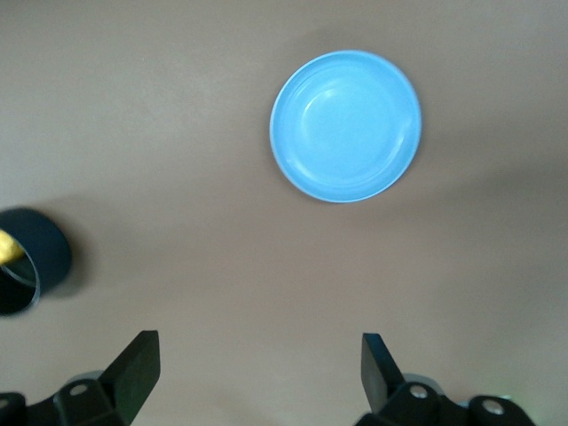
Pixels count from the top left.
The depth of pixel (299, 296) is 57.6 cm.
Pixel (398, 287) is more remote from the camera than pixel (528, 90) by 10.6 cm.
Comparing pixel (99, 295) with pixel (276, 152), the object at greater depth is pixel (99, 295).
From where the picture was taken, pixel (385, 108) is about 46.8 cm away.
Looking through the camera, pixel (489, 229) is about 50.3 cm away.
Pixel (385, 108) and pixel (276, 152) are 16.1 cm apart.
